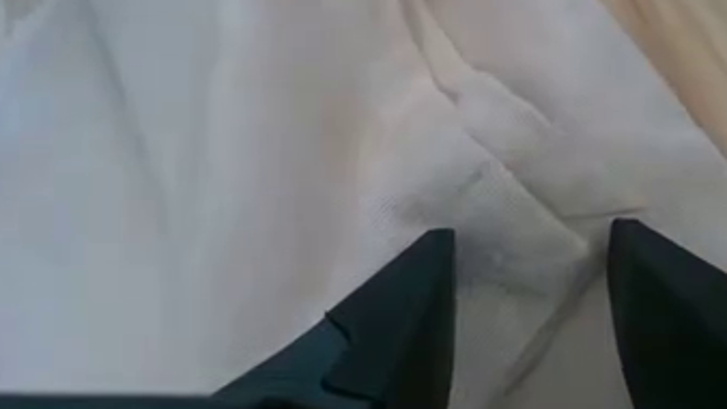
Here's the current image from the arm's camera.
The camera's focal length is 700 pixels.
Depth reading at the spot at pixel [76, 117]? about 22.6 cm
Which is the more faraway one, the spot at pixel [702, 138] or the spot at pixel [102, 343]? the spot at pixel [102, 343]
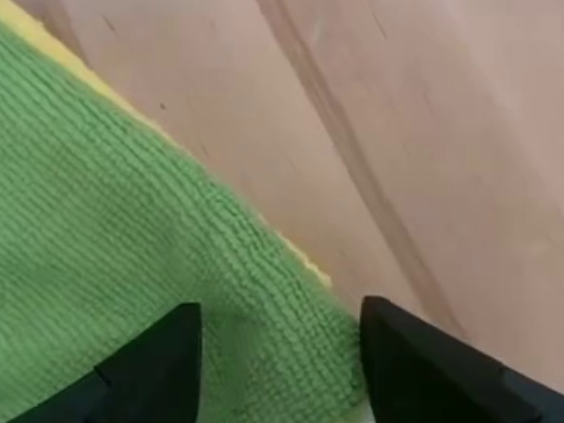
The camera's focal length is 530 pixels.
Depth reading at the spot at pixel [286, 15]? about 15.1 cm
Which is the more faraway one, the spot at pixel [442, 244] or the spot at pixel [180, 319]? the spot at pixel [442, 244]
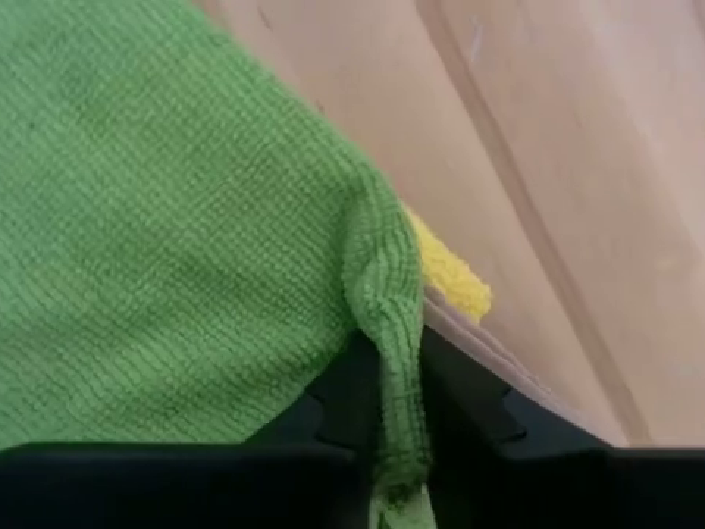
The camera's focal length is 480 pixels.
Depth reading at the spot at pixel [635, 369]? about 13.1 cm
